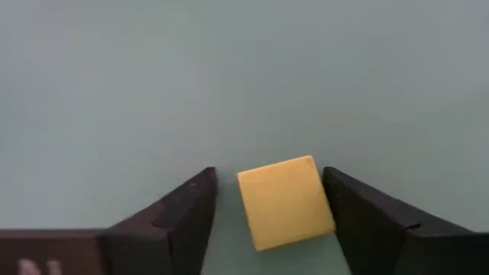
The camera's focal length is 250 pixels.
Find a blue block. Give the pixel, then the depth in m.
not in the image

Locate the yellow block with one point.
column 284, row 202

